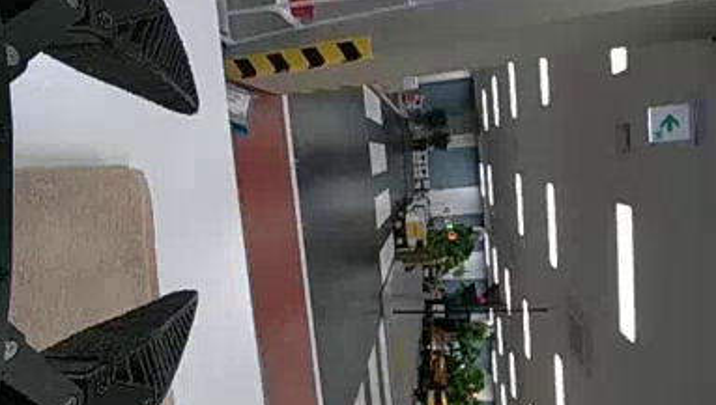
Depth comparison of the point at column 660, row 226 and the point at column 191, row 232: the farther is the point at column 660, row 226.
The direct distance between the point at column 391, row 2 and the point at column 329, row 342 works out to 2.94 m.
The point at column 597, row 349 and the point at column 455, row 144 sit about 8.56 m from each other.
The point at column 391, row 2 lies at roughly 1.90 m from the camera.
